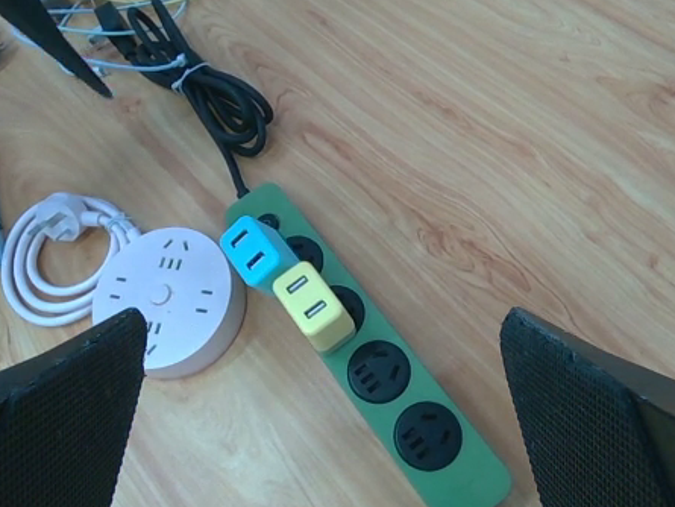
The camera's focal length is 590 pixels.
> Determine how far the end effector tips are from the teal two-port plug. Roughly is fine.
roughly 189 millimeters
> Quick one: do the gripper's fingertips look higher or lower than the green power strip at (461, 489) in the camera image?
higher
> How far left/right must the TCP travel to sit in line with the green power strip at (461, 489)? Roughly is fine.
right by 71 millimeters
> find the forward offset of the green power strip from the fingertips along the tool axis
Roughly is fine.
roughly 22 millimeters
